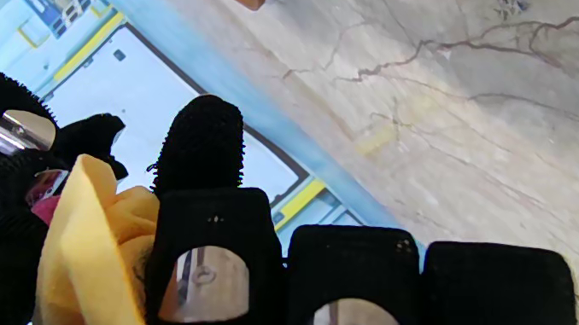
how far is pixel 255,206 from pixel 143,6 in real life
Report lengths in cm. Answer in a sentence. Pixel 143,6 and pixel 255,206 are 82.5cm apart.
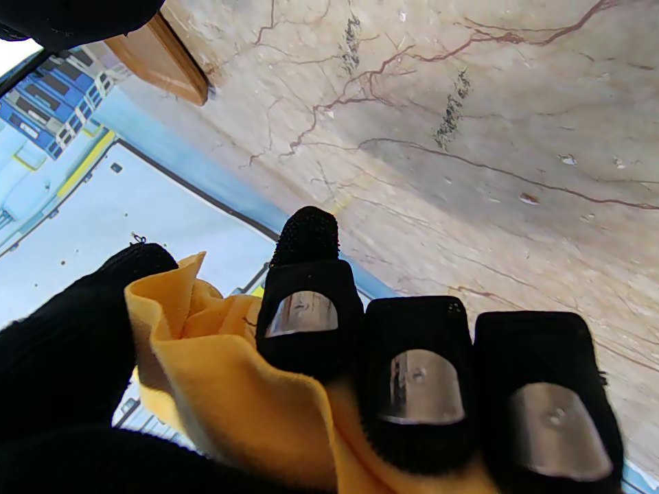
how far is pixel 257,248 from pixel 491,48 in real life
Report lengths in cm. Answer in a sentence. Pixel 491,48 and pixel 257,248 are 49.1cm apart.
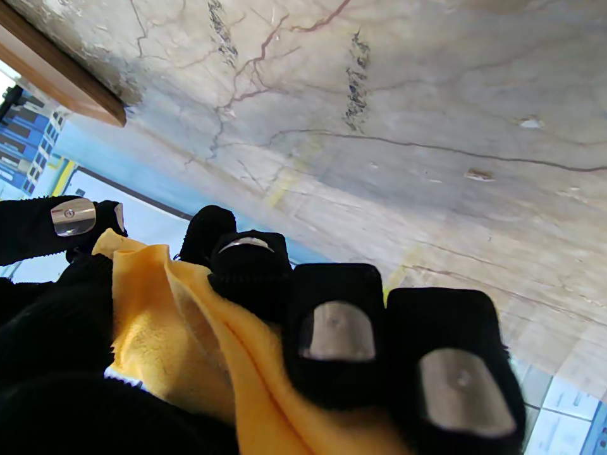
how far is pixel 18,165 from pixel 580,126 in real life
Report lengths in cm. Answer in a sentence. Pixel 580,126 and pixel 18,165 are 101.5cm apart.
